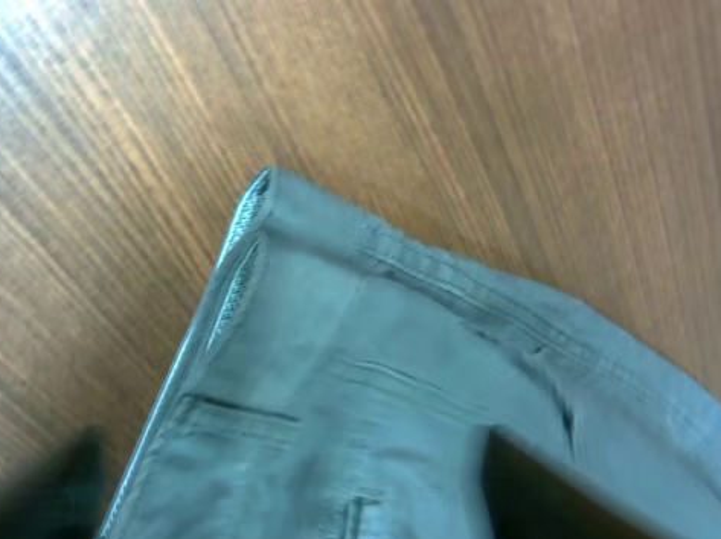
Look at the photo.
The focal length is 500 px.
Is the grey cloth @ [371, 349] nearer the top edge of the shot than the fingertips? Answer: yes
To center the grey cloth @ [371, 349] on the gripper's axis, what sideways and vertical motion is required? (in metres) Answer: right by 0.033m and down by 0.050m
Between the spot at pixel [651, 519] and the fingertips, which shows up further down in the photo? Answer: the spot at pixel [651, 519]
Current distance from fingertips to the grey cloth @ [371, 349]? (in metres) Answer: about 0.122m
